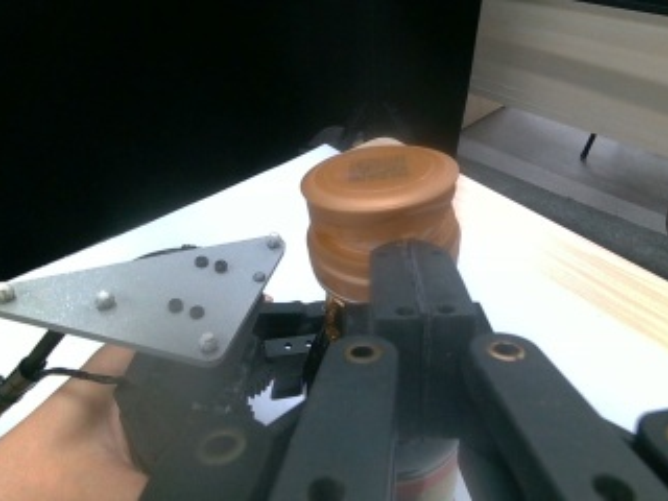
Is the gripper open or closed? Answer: The gripper's fingers look mostly closed, close together in front of the container.
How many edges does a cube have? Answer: Twelve edges
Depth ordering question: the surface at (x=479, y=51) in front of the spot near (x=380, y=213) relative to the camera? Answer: no
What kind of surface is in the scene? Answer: There is a white tabletop, with a light wood-grained area on the right.
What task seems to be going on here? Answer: A hand-held gripper seems to be grasping or reaching for a container with an orange-brown lid.
